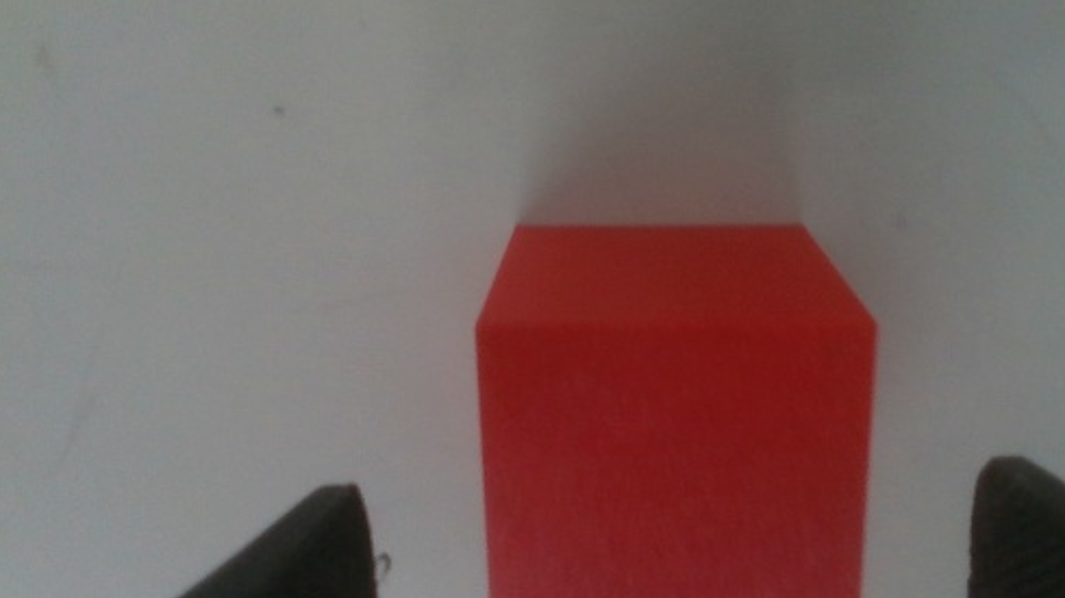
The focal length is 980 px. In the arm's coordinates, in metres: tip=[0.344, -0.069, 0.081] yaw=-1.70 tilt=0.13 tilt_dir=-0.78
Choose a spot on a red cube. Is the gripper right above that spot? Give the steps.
Red cube: at (674, 440)
Going straight down, the gripper lands at: (677, 544)
Gap right in the image ≈ 0.000 m
Gap up in the image ≈ 0.013 m
Image right, in the arm's axes = (cos(yaw), sin(yaw)) = (cos(-1.70), sin(-1.70)) = (-0.129, -0.992)
Image up, in the arm's axes = (-sin(yaw), cos(yaw)) = (0.992, -0.129)
Move = gap right * image right + gap up * image up = 0.000 * (-0.129, -0.992) + 0.013 * (0.992, -0.129) = (0.013, -0.002) m
New position = tip + move = (0.344, -0.069) + (0.013, -0.002) = (0.357, -0.071) m
Distance to move = sqrt(0.013^2 + (-0.002)^2) = 0.013 m
Lined up (within 0.02 m)? 0.013 < 0.02, so yes
